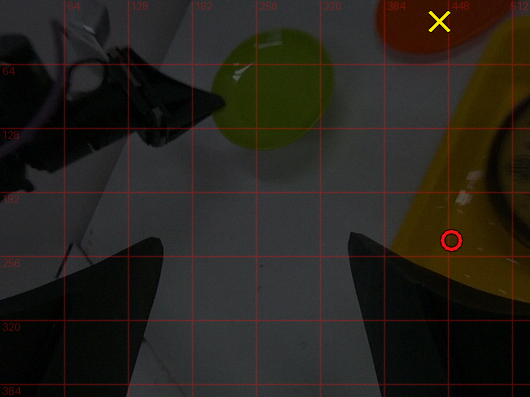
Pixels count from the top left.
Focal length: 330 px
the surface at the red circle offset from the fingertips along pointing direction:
3.0 inches.
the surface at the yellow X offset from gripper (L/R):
Right: 7.6 inches.
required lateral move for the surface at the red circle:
Right.
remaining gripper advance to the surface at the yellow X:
11.4 inches.
